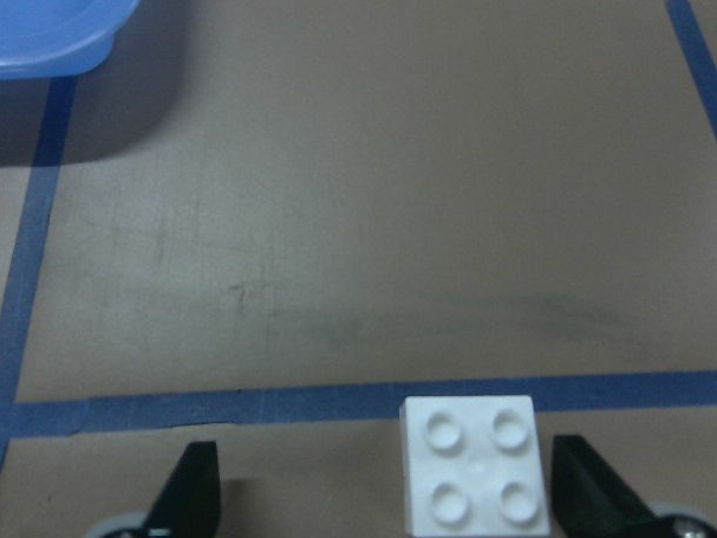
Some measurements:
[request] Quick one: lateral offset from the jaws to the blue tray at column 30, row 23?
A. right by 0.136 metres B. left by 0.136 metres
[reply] B. left by 0.136 metres
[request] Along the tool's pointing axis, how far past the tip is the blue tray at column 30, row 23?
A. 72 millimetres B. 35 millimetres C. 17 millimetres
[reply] A. 72 millimetres
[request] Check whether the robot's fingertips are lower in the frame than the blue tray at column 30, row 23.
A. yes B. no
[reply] A. yes
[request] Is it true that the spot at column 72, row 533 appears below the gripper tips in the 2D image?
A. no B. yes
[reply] B. yes
